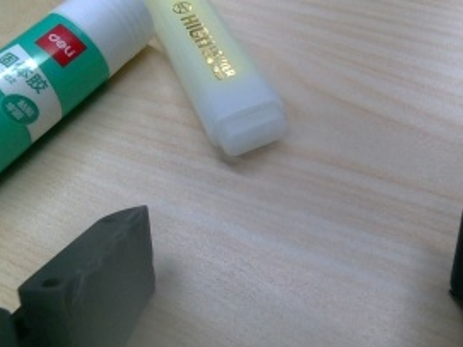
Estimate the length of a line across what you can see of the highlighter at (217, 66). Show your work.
Physical size ~ 2.3 cm
Endpoints: (183, 84), (246, 53)
Size in pixels = sqrt((246 - 183)**2 + (84 - 53)**2) = 70 px
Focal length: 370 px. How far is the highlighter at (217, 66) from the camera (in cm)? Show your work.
Depth = focal length * physical size / size in pixels = 370 * 2.3 / 70 = 12.2 cm
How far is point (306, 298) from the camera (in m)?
0.10
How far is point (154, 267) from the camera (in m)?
0.10
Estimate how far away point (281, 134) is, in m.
0.12
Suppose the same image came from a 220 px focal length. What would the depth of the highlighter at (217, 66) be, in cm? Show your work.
Depth = focal length * physical size / size in pixels = 220 * 2.3 / 70 = 7.2 cm
